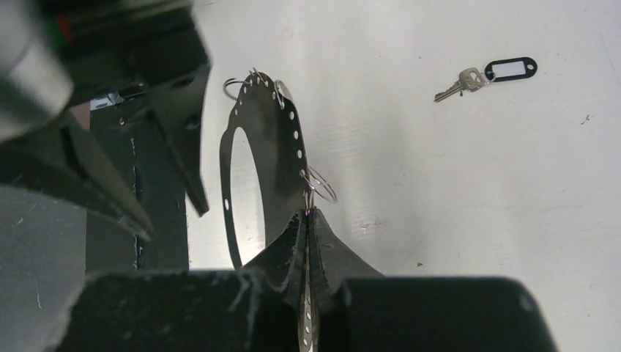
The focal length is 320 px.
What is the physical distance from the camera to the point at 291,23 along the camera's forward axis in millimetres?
374

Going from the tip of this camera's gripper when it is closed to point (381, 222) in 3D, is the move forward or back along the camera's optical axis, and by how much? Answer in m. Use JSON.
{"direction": "forward", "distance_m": 0.162}

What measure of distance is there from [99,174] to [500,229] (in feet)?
1.030

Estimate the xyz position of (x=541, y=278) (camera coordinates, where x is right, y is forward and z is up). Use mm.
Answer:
(205, 278, -88)

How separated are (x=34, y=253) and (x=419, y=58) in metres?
0.499

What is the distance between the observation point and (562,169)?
0.963 ft

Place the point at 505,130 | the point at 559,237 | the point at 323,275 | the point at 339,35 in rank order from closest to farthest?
1. the point at 323,275
2. the point at 559,237
3. the point at 505,130
4. the point at 339,35

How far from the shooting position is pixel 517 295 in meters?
0.032

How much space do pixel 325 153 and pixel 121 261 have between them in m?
0.257

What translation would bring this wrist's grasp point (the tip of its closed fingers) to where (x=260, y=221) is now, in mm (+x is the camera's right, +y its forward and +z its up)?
(-52, 184, -28)

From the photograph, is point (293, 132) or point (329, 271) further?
point (293, 132)

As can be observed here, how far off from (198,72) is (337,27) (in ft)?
0.960

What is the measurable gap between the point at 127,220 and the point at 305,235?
10.5 cm

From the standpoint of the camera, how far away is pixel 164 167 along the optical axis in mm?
365

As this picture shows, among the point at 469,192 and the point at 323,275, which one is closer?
the point at 323,275

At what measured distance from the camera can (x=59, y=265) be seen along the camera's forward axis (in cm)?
36.5

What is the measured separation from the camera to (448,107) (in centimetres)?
32.2

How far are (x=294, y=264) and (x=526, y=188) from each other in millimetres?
297

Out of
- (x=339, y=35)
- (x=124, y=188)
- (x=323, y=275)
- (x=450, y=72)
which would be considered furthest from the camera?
(x=339, y=35)

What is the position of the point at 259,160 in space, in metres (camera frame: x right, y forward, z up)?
(-0.031, 0.190, 0.011)

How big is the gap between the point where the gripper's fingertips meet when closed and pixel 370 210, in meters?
0.177

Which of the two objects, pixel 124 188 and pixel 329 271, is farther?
pixel 124 188

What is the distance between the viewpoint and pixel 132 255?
1.150ft

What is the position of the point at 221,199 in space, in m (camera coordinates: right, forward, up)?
(-0.098, 0.347, -0.023)

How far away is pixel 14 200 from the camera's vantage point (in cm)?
39.5

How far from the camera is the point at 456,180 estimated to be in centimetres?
30.7

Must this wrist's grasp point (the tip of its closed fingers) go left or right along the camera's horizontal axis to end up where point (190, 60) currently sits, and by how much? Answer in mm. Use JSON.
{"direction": "left", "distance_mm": 41}
